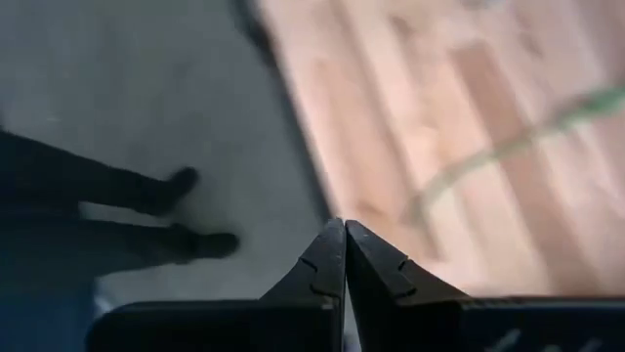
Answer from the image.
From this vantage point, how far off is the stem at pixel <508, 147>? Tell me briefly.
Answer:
The depth is 340 mm.
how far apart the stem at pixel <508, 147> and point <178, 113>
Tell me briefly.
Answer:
Somewhere around 1293 mm.
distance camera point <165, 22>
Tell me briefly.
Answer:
1371 mm or so.
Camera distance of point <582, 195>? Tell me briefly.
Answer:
324 mm from the camera.
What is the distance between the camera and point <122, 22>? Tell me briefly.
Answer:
About 1409 mm from the camera.
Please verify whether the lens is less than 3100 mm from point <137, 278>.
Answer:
Yes.
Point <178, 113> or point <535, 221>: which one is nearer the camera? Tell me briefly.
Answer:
Point <535, 221> is closer to the camera.
